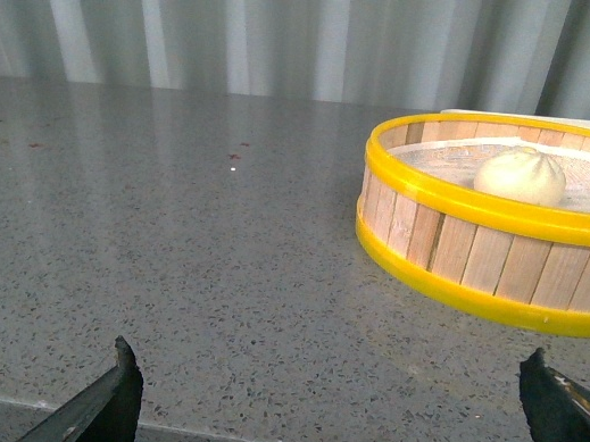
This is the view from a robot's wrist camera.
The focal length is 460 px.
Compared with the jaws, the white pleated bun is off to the right.
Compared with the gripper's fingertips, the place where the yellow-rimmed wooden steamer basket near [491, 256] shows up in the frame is higher.
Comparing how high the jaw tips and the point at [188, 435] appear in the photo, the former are higher.
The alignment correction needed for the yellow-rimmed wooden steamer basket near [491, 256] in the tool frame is 97 millimeters right and 36 millimeters down.
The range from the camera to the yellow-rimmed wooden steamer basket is 231 millimeters.
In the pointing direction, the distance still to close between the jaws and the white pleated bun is 212 millimeters.
